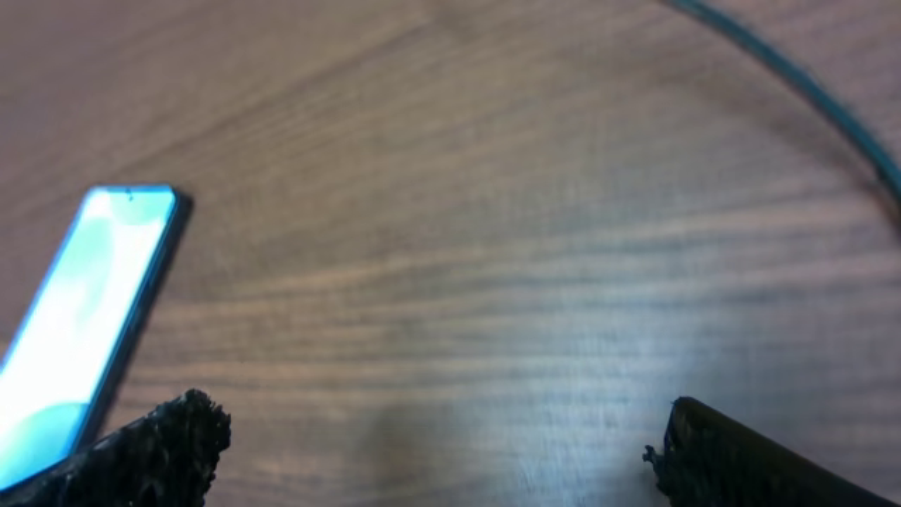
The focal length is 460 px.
L/R of the phone at (71, 349) w.r.t. gripper - Left.
fingertip plane to the phone at (71, 349) - 94 mm.
